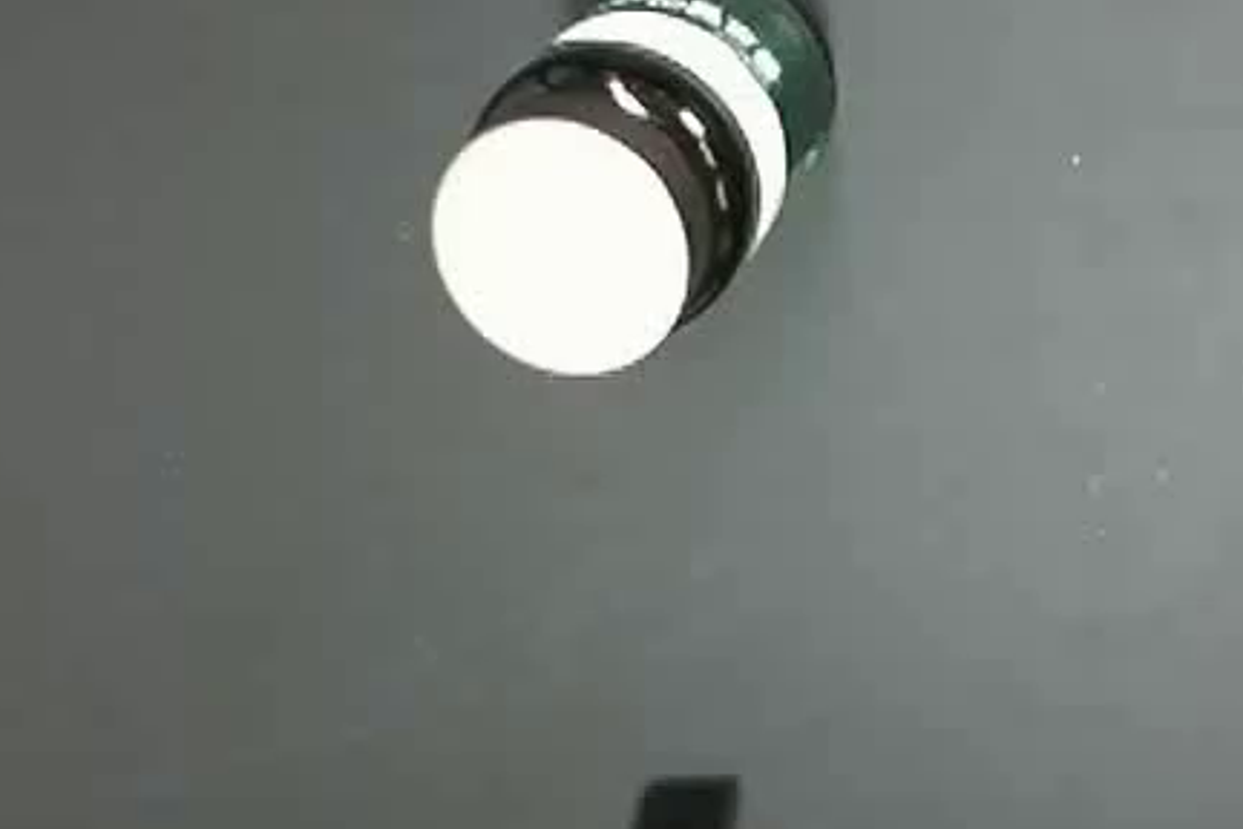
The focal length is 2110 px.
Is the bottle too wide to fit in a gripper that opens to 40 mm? yes
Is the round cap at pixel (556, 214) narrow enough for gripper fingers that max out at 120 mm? yes
